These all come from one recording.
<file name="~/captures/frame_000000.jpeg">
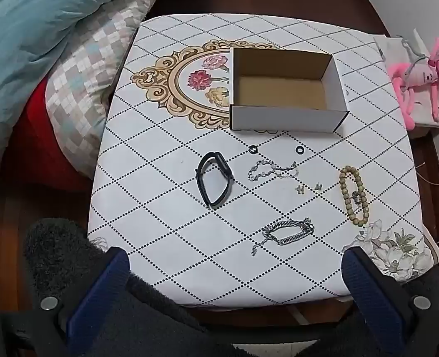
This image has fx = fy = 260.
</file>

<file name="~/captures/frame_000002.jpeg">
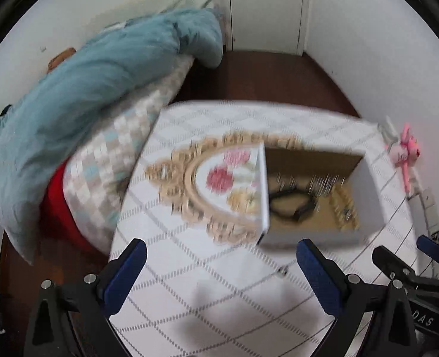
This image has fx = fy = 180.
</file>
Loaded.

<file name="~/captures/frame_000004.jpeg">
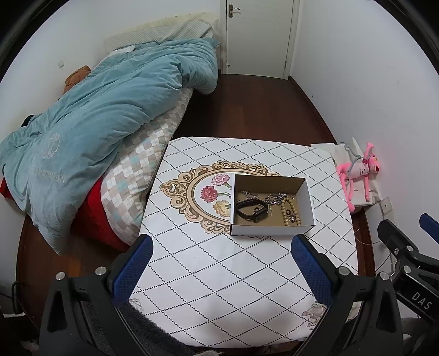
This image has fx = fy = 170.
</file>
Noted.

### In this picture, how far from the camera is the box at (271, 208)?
0.400 m

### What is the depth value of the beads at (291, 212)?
0.392 m

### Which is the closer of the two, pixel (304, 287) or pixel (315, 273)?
pixel (315, 273)

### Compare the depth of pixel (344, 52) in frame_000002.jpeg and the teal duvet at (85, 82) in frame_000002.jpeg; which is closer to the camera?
the teal duvet at (85, 82) in frame_000002.jpeg

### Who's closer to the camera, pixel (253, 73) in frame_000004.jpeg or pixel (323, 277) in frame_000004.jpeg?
pixel (323, 277) in frame_000004.jpeg

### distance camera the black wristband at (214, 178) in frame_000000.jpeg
0.382 m

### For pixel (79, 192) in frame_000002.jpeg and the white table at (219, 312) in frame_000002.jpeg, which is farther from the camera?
pixel (79, 192) in frame_000002.jpeg

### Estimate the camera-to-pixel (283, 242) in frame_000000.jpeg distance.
0.349 m

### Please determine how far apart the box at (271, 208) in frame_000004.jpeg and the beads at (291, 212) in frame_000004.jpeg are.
0.053 m

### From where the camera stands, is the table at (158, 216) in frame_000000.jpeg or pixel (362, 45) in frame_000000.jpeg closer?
the table at (158, 216) in frame_000000.jpeg

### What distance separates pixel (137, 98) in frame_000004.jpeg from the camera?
0.435 m

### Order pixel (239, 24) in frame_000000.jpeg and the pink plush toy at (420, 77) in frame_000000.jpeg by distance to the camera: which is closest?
pixel (239, 24) in frame_000000.jpeg

